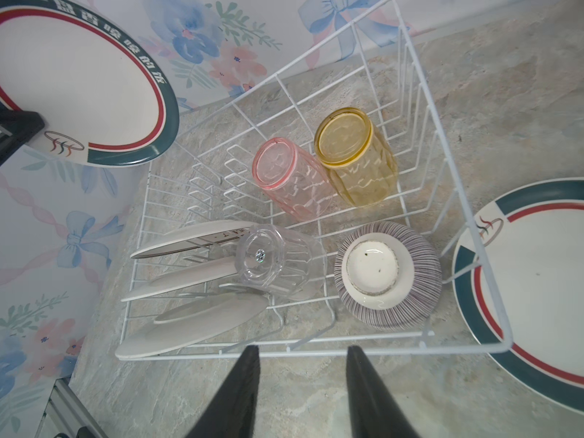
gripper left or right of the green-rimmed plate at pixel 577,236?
left
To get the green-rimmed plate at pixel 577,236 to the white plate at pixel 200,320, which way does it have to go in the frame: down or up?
down
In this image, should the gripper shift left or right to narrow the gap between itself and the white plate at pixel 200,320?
left
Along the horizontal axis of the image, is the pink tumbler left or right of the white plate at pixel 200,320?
right
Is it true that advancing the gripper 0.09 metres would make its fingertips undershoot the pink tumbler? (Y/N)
Y
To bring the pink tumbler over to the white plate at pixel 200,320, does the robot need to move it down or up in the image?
down
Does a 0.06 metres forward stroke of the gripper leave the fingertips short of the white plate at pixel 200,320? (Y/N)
Y
